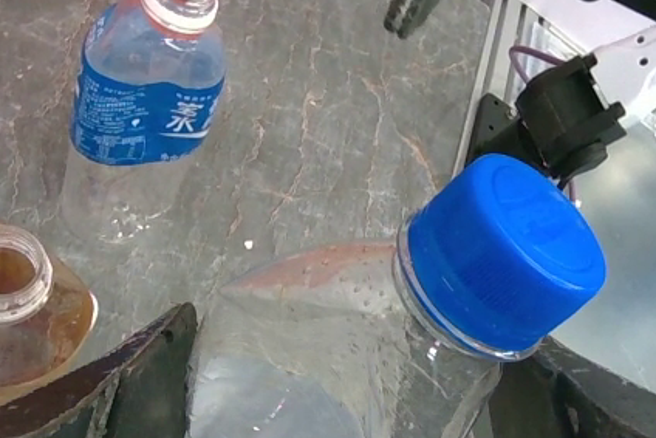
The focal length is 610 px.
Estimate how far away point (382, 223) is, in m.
0.521
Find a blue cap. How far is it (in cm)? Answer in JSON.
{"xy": [506, 257], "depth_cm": 8.9}
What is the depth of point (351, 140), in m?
0.542
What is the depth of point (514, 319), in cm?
9.4
